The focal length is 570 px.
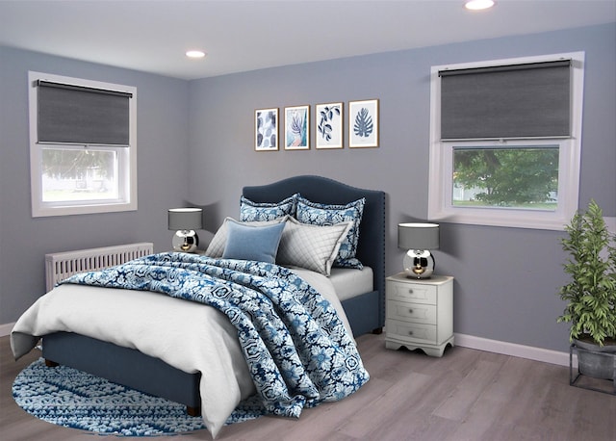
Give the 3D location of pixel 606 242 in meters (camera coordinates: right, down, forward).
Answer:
(1.87, 0.14, 3.59)

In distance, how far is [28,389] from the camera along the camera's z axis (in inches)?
136

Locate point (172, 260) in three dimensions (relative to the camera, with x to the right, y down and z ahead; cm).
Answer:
(-97, 29, 409)

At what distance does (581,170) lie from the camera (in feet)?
12.8

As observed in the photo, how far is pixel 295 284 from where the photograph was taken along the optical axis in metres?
3.64

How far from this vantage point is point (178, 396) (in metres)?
3.06

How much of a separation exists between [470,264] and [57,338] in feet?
9.83

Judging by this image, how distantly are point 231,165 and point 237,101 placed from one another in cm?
64

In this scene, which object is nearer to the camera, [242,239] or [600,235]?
[600,235]

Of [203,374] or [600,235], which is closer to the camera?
[203,374]

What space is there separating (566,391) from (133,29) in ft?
12.2

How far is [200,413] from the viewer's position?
3.12 m

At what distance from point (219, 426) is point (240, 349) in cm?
43

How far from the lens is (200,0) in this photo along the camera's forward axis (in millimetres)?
3352

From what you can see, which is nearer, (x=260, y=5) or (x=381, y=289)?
(x=260, y=5)

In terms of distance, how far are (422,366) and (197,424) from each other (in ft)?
5.60

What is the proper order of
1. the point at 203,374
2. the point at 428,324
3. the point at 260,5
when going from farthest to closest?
the point at 428,324, the point at 260,5, the point at 203,374

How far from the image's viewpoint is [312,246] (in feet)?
14.3

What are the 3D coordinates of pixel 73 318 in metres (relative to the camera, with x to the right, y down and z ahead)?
(-1.44, 0.60, 3.51)

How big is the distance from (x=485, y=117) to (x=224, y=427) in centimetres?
285

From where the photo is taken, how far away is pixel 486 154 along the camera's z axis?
174 inches

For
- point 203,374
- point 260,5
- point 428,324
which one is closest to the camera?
point 203,374

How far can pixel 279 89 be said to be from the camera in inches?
213
